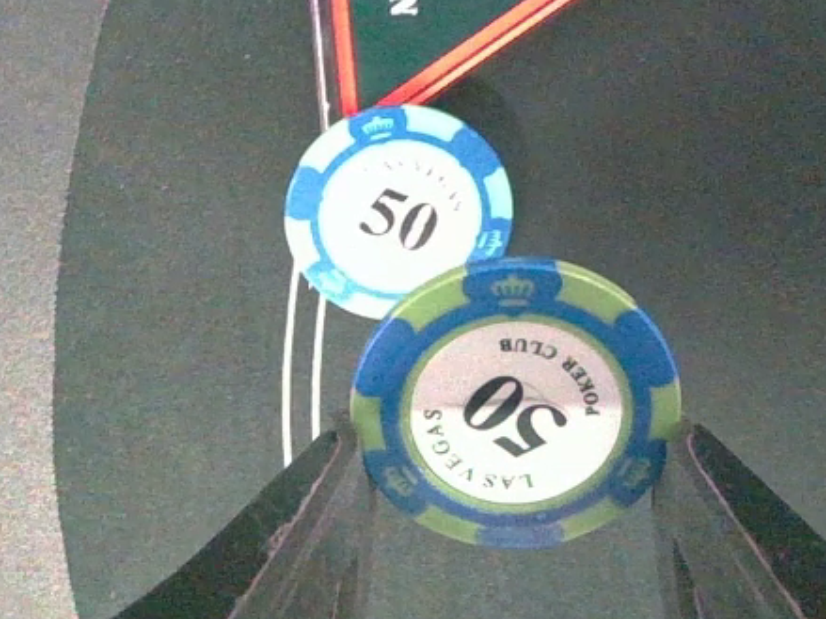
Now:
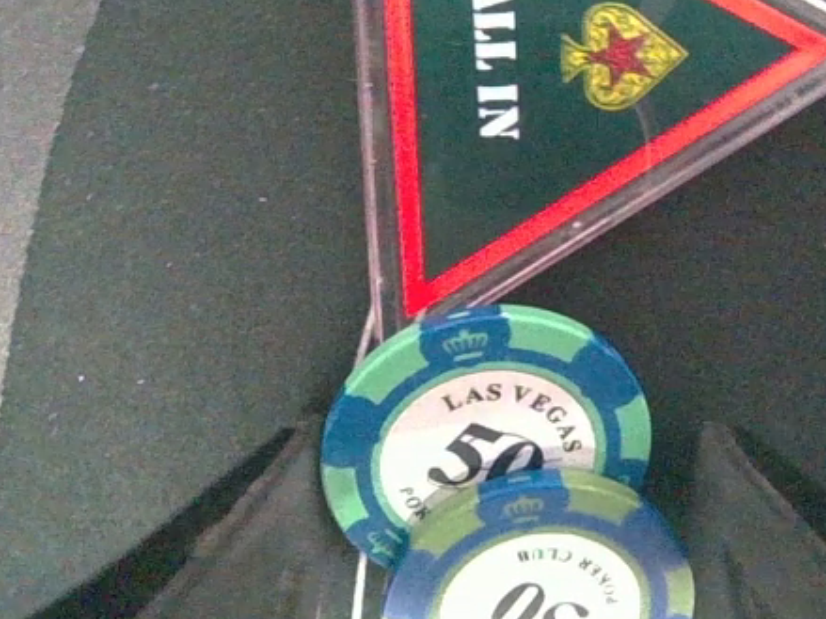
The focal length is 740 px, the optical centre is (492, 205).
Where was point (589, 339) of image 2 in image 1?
[462, 126]
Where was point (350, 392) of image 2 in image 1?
[303, 164]
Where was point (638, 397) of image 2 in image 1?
[499, 168]
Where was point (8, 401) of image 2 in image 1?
[71, 203]
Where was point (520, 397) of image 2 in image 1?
[418, 168]
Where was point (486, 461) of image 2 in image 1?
[398, 218]
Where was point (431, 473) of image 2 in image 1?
[361, 226]
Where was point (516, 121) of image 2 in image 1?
[414, 2]
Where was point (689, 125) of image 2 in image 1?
[529, 0]
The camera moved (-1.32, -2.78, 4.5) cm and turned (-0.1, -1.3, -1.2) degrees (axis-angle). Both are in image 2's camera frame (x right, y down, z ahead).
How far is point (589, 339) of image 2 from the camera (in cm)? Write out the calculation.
Same point in image 1: (462, 126)
Lens distortion: small
With the camera's turn undone = (462, 126) rotated by (0.1, 1.3, 1.2) degrees = (480, 124)
Shift in y = 124 - 339 = -215 px
Pixels from centre = 124 - 205 = -81 px
Depth = (focal length * move down - pixels from centre * move ahead) / shift = (740 * (-2.78) - (-81) * 4.5) / (-215) = (-2057.2 - (-364.5)) / (-215) = -1692.7 / (-215) = 7.9 cm
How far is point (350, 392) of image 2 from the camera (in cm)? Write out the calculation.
Same point in image 1: (303, 164)
Lens distortion: small
With the camera's turn undone = (303, 164) rotated by (0.1, 1.3, 1.2) degrees = (322, 159)
Shift in y = 159 - 392 = -233 px
Pixels from centre = 159 - 205 = -46 px
Depth = (focal length * move down - pixels from centre * move ahead) / shift = (740 * (-2.78) - (-46) * 4.5) / (-233) = (-2057.2 - (-207)) / (-233) = -1850.2 / (-233) = 7.9 cm
